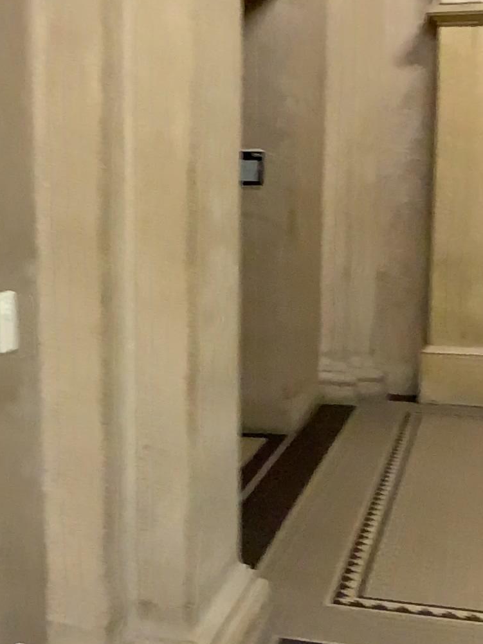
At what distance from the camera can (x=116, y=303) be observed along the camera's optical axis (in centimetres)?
271

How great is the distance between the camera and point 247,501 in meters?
4.75

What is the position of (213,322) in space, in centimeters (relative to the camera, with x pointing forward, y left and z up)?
(300, 8, 0)

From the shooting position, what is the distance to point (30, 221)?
2.53 meters

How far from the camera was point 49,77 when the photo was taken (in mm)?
2496

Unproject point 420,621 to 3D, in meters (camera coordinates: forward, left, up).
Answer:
(3.56, -0.61, -1.02)

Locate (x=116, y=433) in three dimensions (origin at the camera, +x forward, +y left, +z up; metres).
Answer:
(2.77, 0.34, -0.30)

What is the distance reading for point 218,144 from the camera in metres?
2.94

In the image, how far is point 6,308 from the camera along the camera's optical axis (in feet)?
8.04

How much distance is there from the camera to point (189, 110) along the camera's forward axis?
2741 mm

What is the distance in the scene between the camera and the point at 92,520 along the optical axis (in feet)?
8.88

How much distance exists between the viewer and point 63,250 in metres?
2.56
